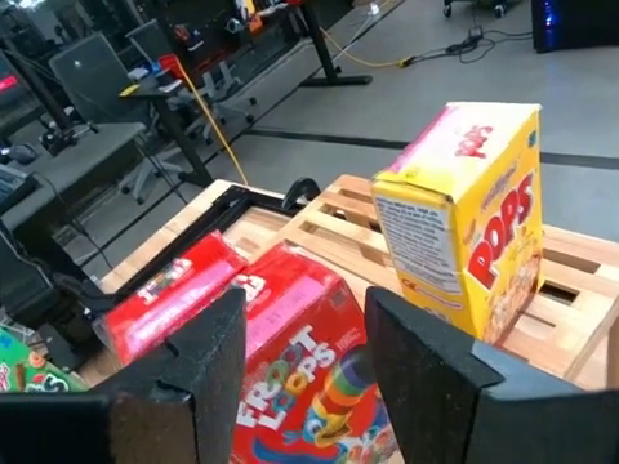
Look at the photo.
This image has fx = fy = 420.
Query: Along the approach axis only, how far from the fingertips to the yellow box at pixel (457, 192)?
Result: About 6.1 cm, forward only.
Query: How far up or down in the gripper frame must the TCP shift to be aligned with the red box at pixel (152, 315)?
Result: The gripper should go 4.2 cm down.
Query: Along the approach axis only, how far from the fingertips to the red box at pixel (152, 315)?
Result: About 6.1 cm, forward only.
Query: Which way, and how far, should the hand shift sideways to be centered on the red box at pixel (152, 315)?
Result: 6.2 cm left or so.
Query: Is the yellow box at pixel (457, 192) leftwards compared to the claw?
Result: no
